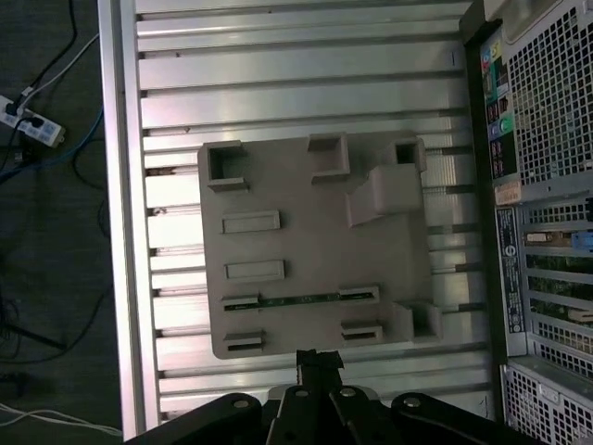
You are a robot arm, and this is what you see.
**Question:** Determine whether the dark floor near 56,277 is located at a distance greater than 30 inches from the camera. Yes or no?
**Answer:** Yes

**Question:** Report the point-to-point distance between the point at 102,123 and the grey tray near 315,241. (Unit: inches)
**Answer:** It comes to 44.1 inches.

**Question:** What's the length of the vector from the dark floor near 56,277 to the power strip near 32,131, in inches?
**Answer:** About 18.6 inches apart.

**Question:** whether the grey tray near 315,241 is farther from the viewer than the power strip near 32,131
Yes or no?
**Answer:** No

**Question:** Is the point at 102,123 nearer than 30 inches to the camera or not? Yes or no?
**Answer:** No

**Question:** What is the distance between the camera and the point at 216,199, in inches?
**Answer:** Approximately 14.0 inches.

